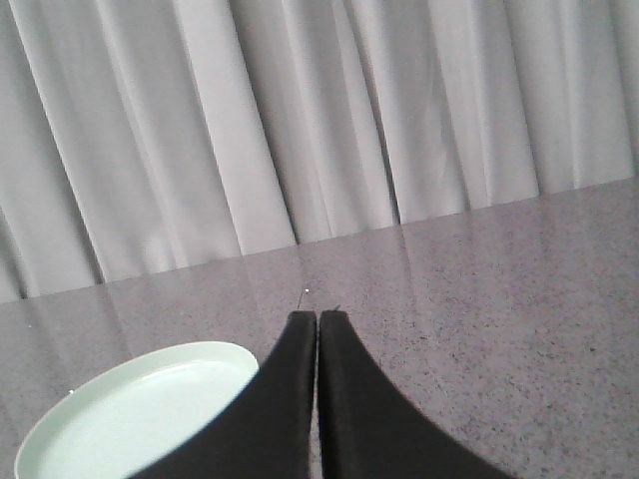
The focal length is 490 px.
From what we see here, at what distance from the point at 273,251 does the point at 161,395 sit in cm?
38.0

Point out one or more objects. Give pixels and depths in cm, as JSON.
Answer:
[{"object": "plate", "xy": [131, 413], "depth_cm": 41.4}]

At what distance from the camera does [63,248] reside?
32.73 inches

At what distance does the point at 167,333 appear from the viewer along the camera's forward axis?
0.568m

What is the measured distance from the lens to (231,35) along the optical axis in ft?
2.352

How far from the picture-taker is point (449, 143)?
0.777 meters

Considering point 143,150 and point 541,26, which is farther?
point 143,150

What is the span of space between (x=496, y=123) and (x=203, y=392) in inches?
22.38

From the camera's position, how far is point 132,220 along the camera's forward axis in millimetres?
821

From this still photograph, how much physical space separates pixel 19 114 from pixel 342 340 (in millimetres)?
842

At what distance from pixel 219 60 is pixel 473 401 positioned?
0.587 m

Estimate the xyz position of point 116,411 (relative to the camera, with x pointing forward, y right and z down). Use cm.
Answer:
(42.2, -16.9, 16.1)

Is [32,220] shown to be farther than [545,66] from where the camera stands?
Yes

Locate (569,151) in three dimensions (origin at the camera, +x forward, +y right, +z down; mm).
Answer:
(763, 388, -108)

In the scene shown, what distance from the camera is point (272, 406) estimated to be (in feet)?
0.249

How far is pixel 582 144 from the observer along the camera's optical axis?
0.749 meters

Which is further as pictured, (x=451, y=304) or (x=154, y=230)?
(x=154, y=230)

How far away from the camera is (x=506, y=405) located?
12.94 inches
